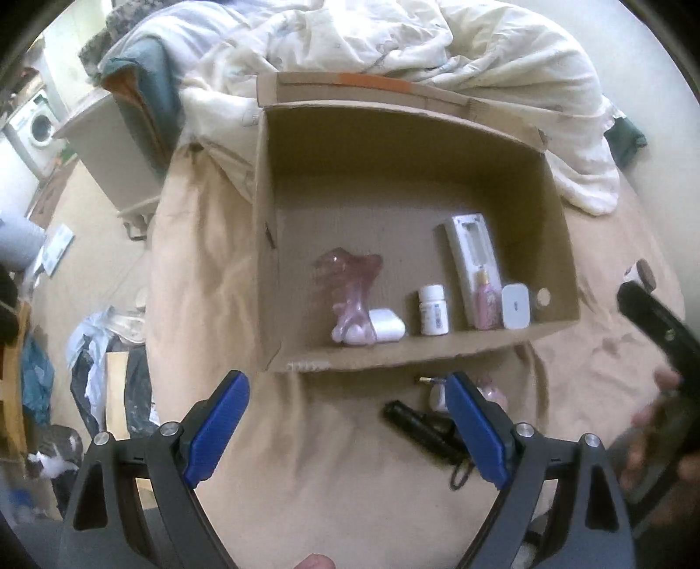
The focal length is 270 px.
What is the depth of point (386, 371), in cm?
23.9
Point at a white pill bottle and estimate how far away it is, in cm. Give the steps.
Location: (434, 310)
Endpoints: (419, 311), (447, 309)
Span in pixels = √((447 − 419)² + (311 − 309)²) = 28 px
Physical span ≈ 2.7 cm
Depth = focal length × physical span ÷ span in pixels = 270 × 2.7 ÷ 28 = 26.0 cm
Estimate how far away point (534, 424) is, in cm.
22.3
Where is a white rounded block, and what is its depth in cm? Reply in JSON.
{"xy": [516, 307], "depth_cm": 21.9}
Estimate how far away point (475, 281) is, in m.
0.254
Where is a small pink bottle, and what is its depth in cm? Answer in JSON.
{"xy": [485, 302], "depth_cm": 23.9}
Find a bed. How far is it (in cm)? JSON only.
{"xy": [305, 504], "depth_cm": 18.4}
